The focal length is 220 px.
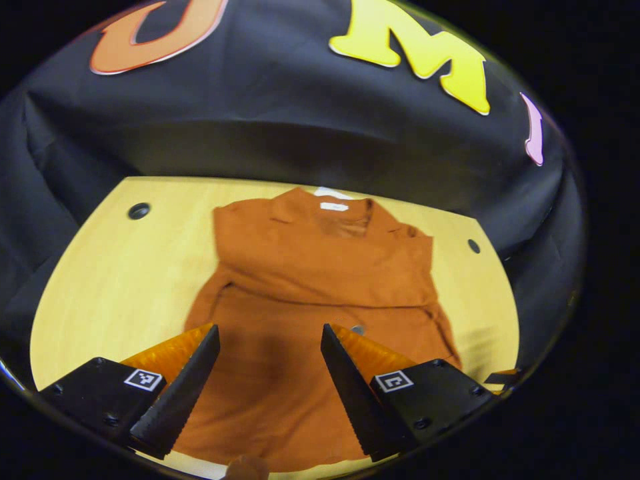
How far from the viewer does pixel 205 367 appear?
9.4 centimetres

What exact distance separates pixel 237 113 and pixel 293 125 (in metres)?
0.09

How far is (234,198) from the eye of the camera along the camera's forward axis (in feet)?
1.26

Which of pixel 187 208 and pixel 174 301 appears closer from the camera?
pixel 174 301

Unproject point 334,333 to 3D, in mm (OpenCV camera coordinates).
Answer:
(13, 74, 136)

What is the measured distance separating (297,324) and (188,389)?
0.620ft

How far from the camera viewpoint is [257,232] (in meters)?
0.32

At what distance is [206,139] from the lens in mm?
291

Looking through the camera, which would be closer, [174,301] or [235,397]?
[235,397]

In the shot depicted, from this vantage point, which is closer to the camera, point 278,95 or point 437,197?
point 278,95

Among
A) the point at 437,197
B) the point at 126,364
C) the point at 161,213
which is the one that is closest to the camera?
the point at 126,364

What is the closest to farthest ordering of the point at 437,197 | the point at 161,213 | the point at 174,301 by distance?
1. the point at 174,301
2. the point at 161,213
3. the point at 437,197

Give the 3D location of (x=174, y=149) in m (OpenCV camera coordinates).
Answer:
(-0.262, -0.201, 0.298)

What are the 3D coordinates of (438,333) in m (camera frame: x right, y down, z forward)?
(0.201, 0.165, 0.276)

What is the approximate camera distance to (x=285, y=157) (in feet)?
1.17

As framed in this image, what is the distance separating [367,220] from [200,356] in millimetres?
369

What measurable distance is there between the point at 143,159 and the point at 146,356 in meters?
0.45

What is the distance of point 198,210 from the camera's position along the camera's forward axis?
0.35m

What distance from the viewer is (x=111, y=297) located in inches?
7.86

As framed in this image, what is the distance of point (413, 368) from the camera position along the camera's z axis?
79 millimetres

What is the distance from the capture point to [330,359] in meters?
0.13

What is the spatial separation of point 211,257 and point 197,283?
52 millimetres

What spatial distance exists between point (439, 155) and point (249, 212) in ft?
1.25
